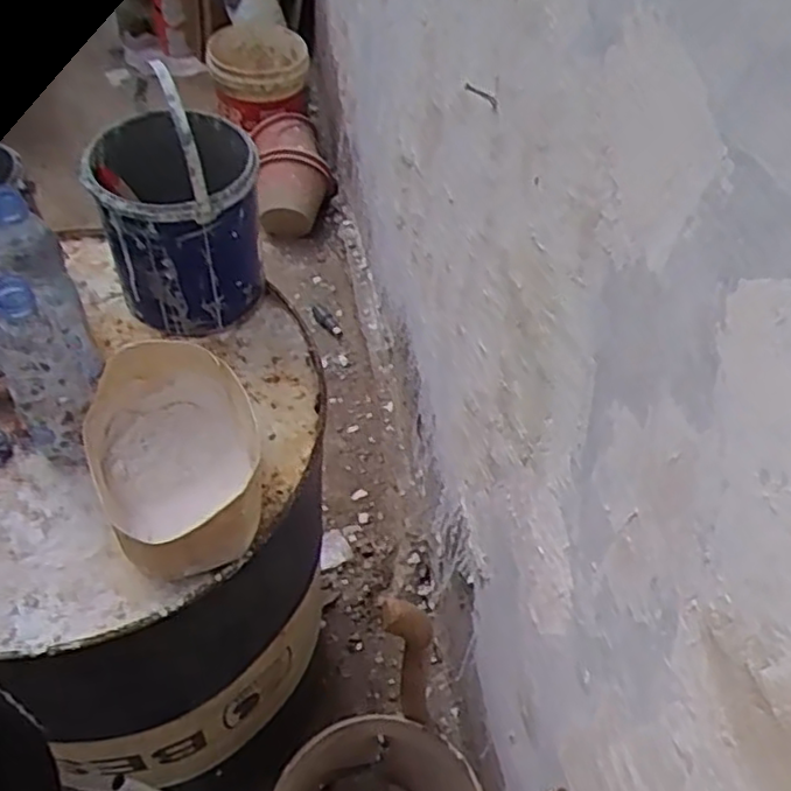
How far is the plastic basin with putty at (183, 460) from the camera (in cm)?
73.4
